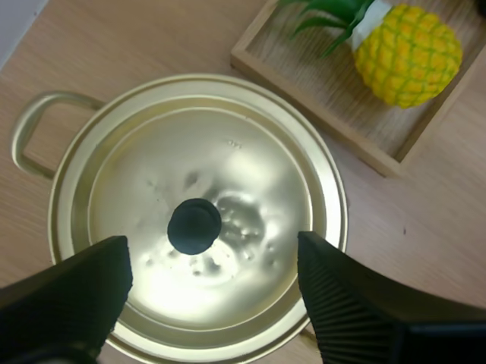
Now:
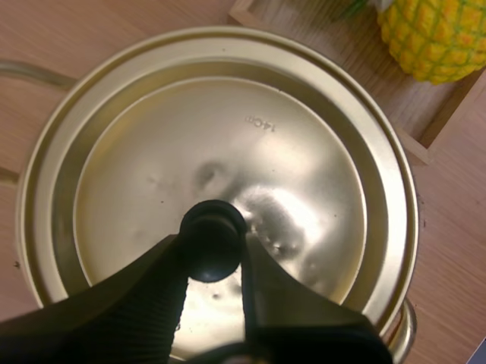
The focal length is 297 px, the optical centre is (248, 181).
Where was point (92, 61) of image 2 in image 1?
[121, 90]
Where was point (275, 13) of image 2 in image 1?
[269, 51]
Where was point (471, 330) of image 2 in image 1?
hidden
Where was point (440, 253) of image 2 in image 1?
[419, 259]
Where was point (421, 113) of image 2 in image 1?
[396, 133]
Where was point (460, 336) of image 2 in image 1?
hidden
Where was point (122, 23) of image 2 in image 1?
[146, 60]
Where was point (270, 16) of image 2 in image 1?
[265, 53]
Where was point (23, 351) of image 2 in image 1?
on the gripper
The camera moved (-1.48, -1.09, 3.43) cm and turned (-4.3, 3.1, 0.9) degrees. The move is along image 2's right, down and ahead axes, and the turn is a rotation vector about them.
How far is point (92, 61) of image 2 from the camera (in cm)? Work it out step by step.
In image 1: (121, 90)
Lens distortion: small
Without the rotation = (121, 90) rotated by (4.3, -3.1, -0.9) degrees = (96, 65)
Shift in x = 96 - 92 = 4 px, too small to triangulate
Depth by eye ~ 18.9 cm
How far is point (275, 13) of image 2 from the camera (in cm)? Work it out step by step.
In image 1: (269, 51)
Lens distortion: small
Without the rotation = (269, 51) rotated by (4.3, -3.1, -0.9) degrees = (251, 24)
Shift in x = 251 - 275 = -24 px
Pixels from centre = 251 - 248 = 3 px
Depth = (focal length * move right - pixels from centre * move ahead) / shift = (297 * (-1.48) - 3 * 3.43) / (-24) = (-439.56 - 10.29) / (-24) = -449.85 / (-24) = 18.7 cm
